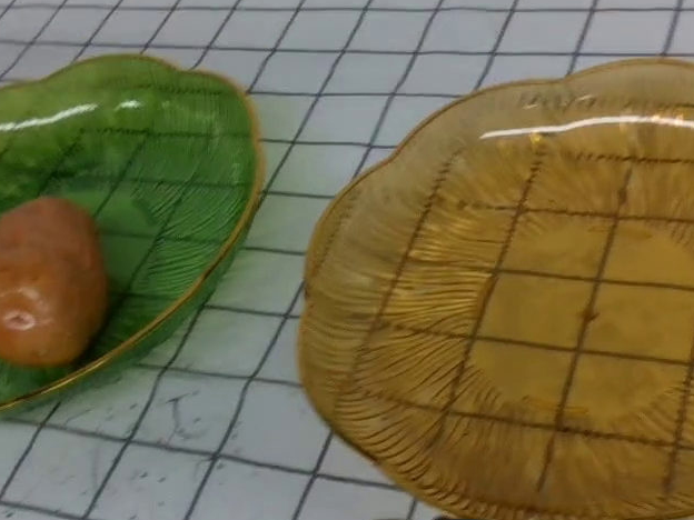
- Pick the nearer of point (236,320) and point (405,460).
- Pretty sure it's point (405,460).
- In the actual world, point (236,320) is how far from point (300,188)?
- Approximately 92mm.
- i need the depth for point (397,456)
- 401mm, roughly.
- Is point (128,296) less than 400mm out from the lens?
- No.
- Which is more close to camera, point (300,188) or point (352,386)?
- The closer one is point (352,386).
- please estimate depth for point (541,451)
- Around 397mm.
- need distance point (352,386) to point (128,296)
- Around 152mm, point to point.
